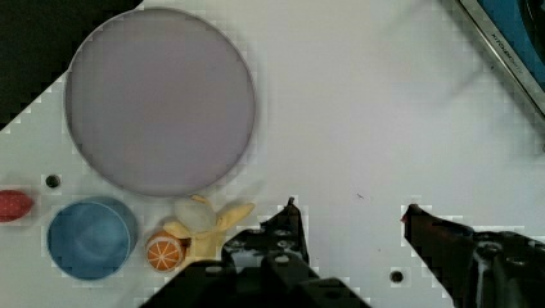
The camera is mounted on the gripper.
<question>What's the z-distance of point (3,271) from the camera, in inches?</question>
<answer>Somewhere near 20.8 in.</answer>
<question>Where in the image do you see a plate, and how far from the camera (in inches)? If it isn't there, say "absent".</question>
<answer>(160,99), 20.8 in</answer>
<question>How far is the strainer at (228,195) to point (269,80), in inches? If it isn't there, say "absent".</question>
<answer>absent</answer>
